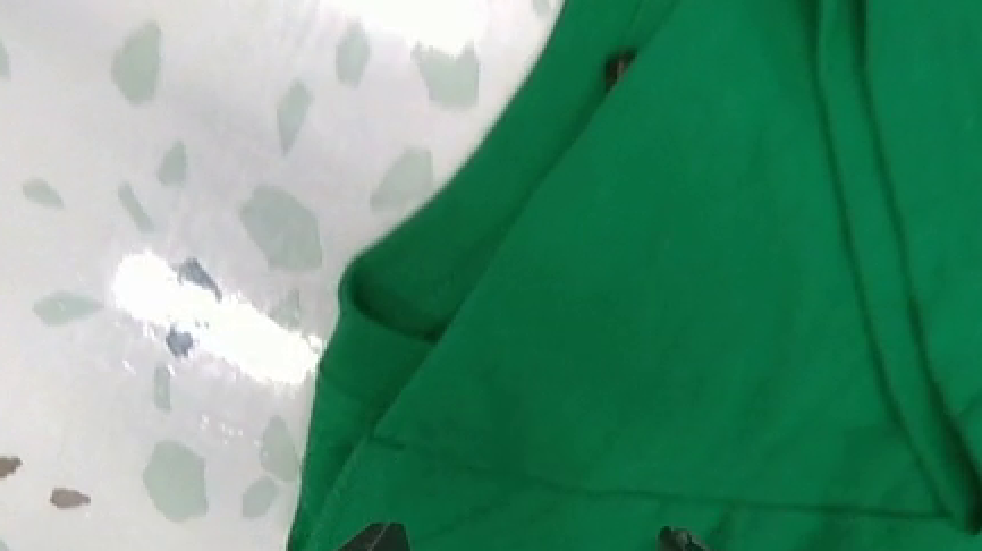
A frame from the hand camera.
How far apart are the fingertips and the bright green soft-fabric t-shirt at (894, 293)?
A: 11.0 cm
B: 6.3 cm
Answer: A
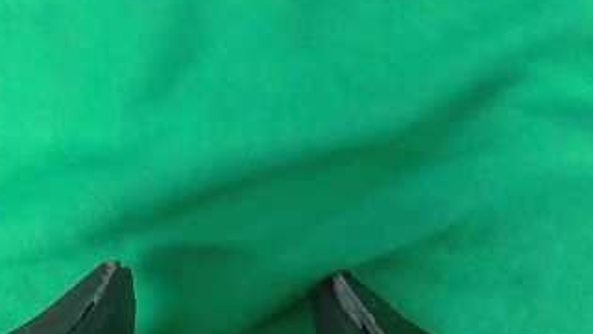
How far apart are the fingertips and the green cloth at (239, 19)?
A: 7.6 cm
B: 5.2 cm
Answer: B
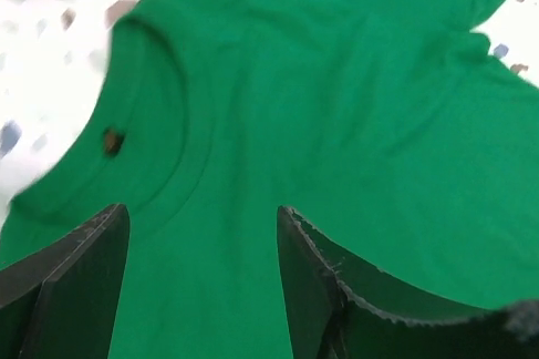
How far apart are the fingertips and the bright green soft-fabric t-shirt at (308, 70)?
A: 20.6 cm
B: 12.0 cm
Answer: A
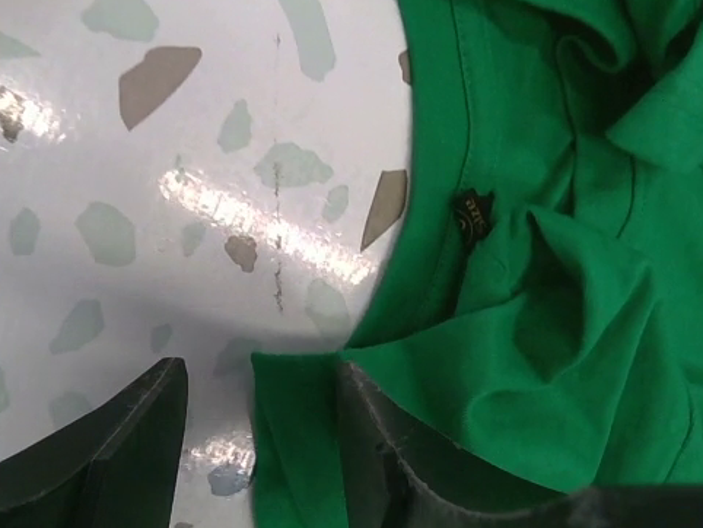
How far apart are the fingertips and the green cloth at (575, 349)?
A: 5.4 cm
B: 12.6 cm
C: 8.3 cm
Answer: C
